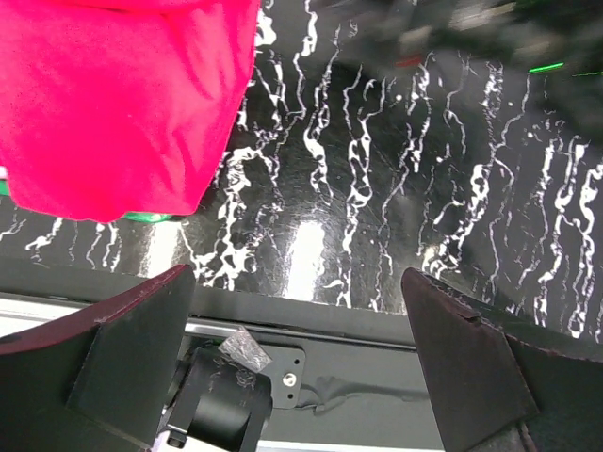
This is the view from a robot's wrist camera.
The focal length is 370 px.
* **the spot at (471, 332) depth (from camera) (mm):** 92
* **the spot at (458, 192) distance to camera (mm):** 457
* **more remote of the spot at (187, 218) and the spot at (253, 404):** spot at (187, 218)
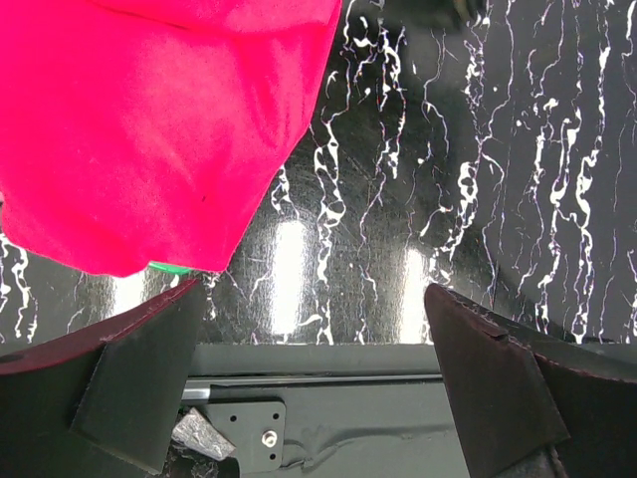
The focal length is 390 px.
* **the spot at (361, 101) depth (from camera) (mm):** 388
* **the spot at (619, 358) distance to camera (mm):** 509
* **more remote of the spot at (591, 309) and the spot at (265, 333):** spot at (591, 309)
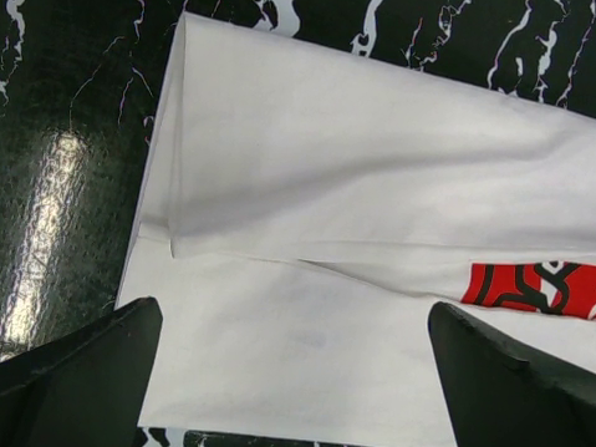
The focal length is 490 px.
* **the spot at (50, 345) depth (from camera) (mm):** 101
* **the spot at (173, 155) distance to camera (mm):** 266
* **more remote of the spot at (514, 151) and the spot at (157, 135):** spot at (514, 151)
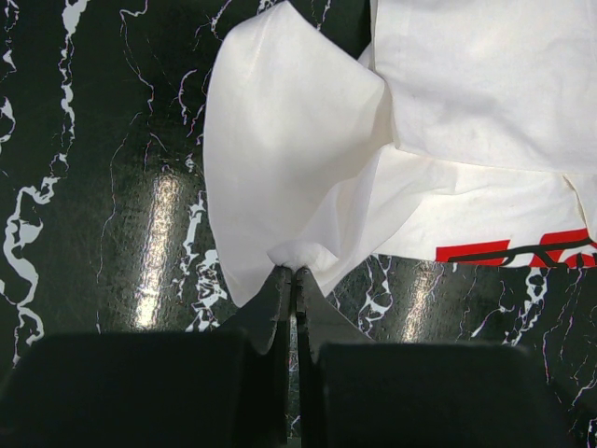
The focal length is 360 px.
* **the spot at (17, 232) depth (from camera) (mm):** 259
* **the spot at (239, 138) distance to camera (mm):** 258
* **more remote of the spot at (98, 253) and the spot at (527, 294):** spot at (527, 294)
